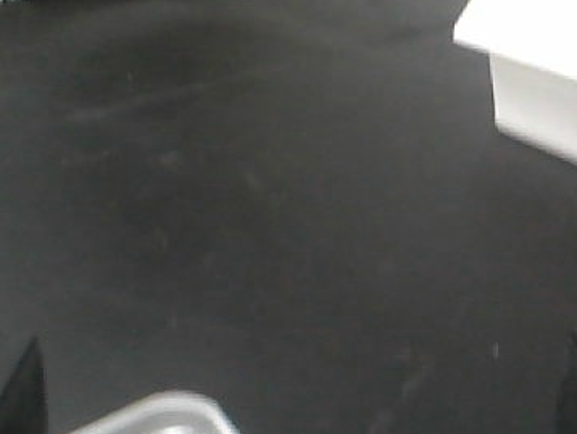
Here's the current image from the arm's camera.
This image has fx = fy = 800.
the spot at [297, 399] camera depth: 11 in.
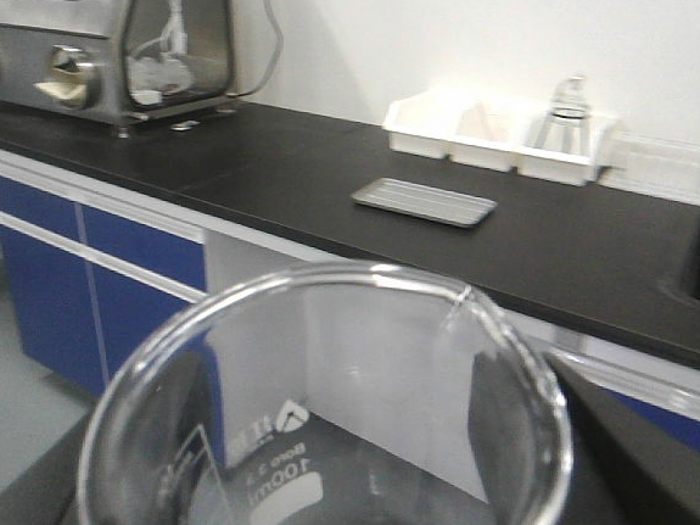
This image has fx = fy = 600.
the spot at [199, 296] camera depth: 48 in.
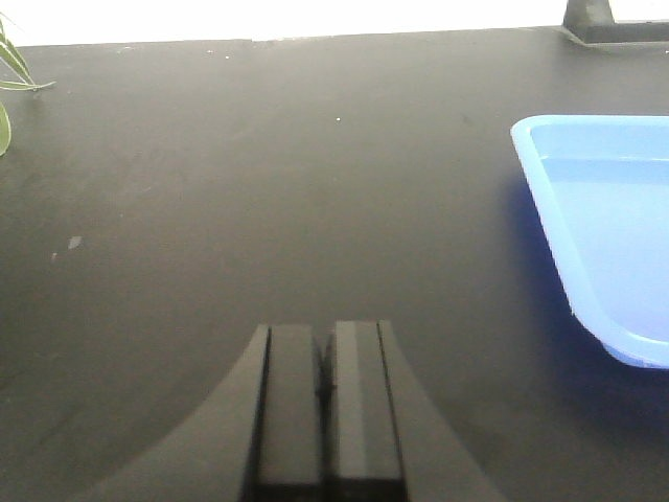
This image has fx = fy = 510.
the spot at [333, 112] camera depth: 21 in.
